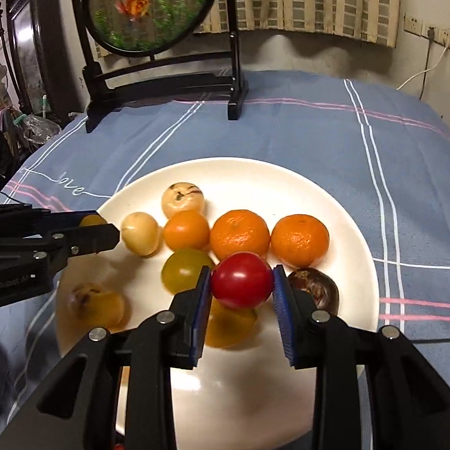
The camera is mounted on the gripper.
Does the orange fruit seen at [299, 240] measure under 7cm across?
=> Yes.
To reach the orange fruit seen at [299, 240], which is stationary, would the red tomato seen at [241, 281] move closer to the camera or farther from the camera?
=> farther
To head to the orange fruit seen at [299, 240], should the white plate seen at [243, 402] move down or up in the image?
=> up
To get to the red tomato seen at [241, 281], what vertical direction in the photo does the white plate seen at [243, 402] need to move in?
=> up
